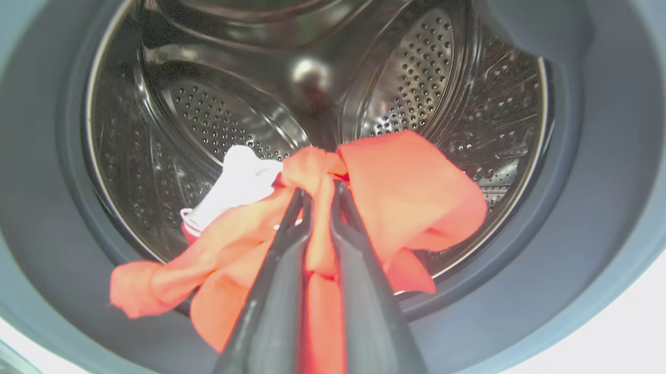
Measured point to point, the surface at (x=59, y=272) and the surface at (x=194, y=344) are 11.5 cm apart.
Comparing the surface at (x=601, y=185) with the surface at (x=194, y=344), the object at greater depth is the surface at (x=194, y=344).
From the look of it, the surface at (x=59, y=272) is 14.0 cm from the camera.
Looking at the surface at (x=621, y=191) and the surface at (x=138, y=358), the one further back is the surface at (x=138, y=358).
The surface at (x=527, y=281) lies at roughly 21.1 cm from the camera.
The surface at (x=534, y=358) lies at a distance from the surface at (x=527, y=281) of about 6.3 cm.
In camera coordinates, the surface at (x=534, y=358) has a depth of 21.8 cm.
